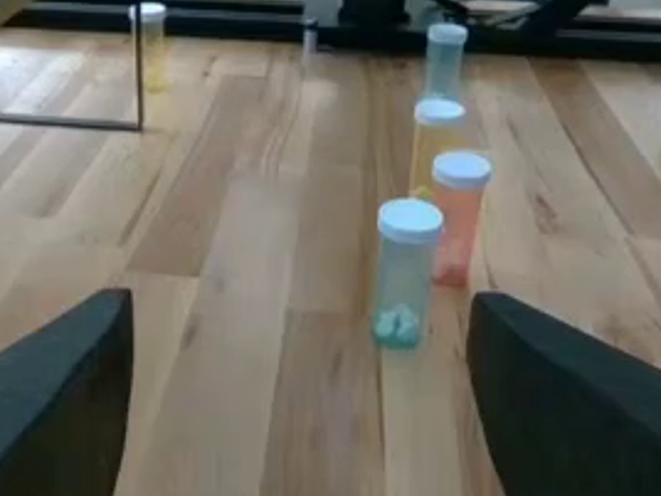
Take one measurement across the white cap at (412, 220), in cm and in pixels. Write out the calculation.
Real size ≈ 2.6 cm
Endpoints: (378, 220), (442, 220)
Size in the image = 442 - 378 = 64 px
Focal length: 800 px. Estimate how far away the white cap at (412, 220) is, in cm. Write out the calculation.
Depth = focal length · real size / size in the image = 800 · 2.6 / 64 = 32.5 cm
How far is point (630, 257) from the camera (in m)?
0.420
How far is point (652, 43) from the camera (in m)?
0.687
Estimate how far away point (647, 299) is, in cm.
39.0
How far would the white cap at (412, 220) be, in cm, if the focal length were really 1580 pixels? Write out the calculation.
Depth = focal length · real size / size in the image = 1580 · 2.6 / 64 = 64.2 cm
